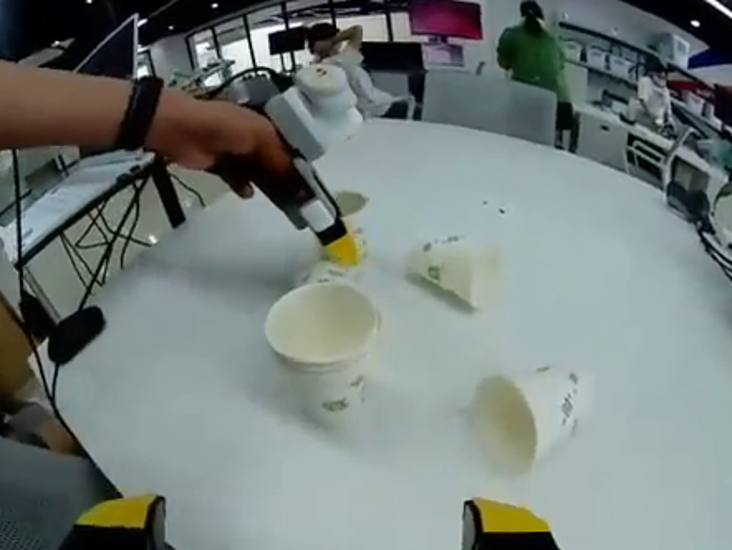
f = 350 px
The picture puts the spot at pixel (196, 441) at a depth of 24.1 centimeters.
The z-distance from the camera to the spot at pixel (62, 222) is 32.9 centimeters.
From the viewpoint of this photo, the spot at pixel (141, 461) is 21.9 centimeters away.
